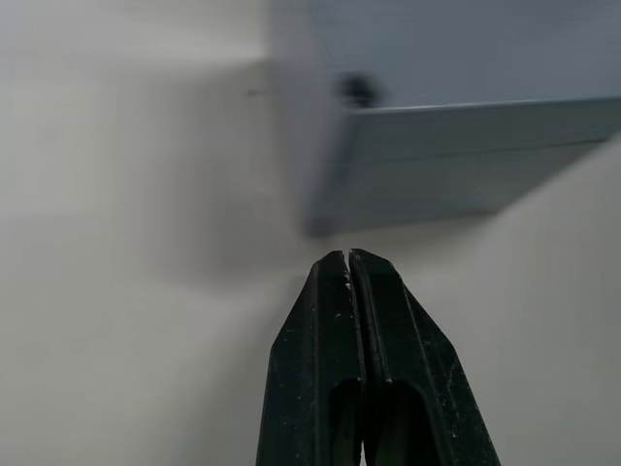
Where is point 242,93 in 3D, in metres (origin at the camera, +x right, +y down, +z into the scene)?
(-0.023, -0.046, 0.127)

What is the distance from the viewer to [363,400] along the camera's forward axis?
0.06 meters

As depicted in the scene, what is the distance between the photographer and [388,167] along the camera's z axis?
81mm

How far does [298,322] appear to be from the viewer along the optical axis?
68 mm

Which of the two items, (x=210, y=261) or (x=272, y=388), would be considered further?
(x=210, y=261)

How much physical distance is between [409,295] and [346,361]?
0.02 m

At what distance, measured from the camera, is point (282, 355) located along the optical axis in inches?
2.47

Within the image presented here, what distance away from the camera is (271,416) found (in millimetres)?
54

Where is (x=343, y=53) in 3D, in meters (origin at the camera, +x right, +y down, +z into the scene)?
(0.006, -0.034, 0.071)

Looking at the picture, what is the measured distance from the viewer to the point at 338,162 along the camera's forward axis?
77 millimetres

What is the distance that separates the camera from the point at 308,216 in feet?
0.32

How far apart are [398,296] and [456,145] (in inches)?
1.35

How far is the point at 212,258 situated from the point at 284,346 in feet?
0.14

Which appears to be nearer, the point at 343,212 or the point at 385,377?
the point at 385,377

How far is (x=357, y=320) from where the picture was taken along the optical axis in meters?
0.07

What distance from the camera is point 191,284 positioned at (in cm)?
9.6

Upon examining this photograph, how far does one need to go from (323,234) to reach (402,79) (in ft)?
0.16

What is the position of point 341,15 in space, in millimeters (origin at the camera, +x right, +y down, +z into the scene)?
(6, -45, 77)

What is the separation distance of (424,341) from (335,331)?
0.01 metres

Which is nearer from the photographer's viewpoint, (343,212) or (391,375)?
(391,375)

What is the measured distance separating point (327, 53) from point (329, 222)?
0.04 metres
